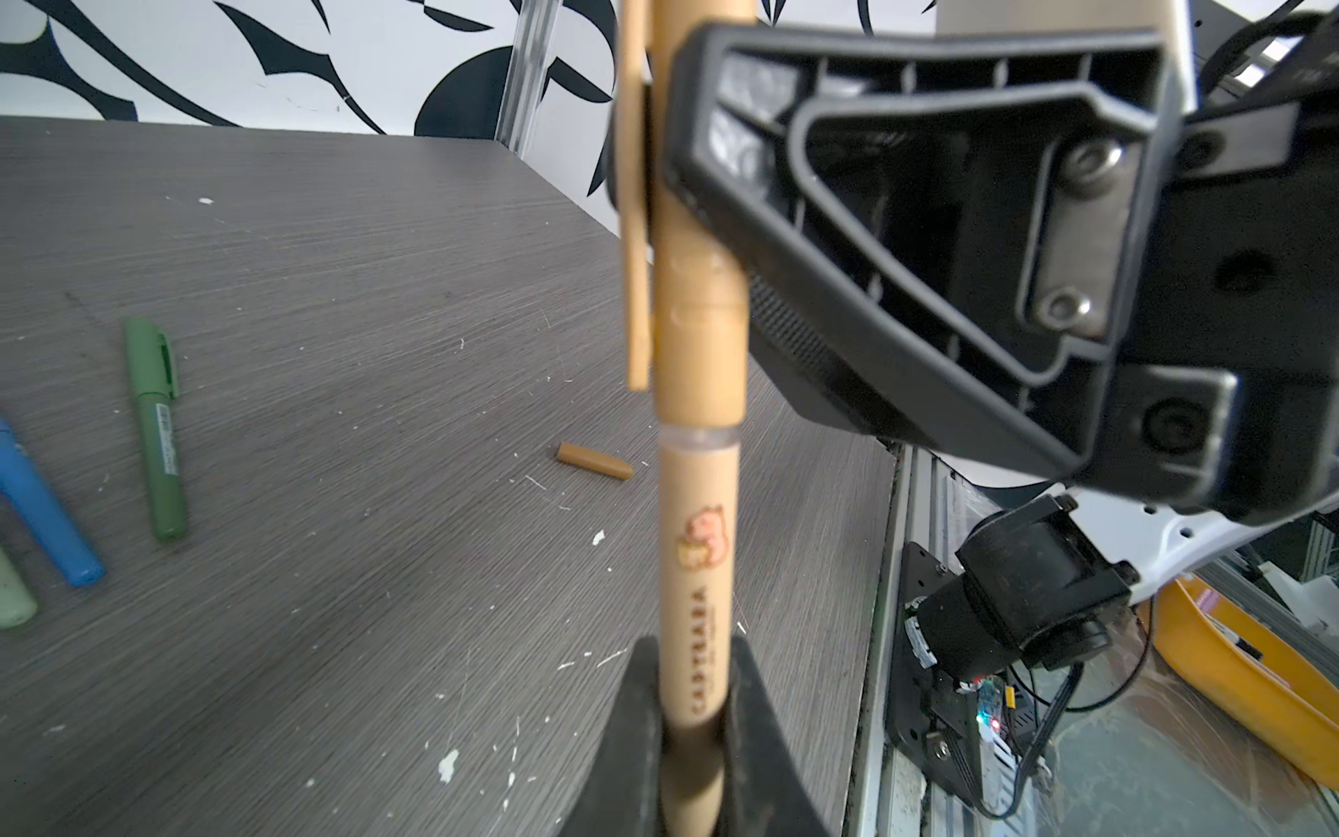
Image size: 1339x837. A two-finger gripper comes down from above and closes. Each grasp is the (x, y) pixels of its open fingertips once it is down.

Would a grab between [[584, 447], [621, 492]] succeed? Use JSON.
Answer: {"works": false, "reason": "slips"}

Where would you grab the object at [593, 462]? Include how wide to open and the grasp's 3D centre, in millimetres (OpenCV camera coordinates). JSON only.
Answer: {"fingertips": [[545, 450], [638, 476]], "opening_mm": 75, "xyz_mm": [-71, 46, 357]}

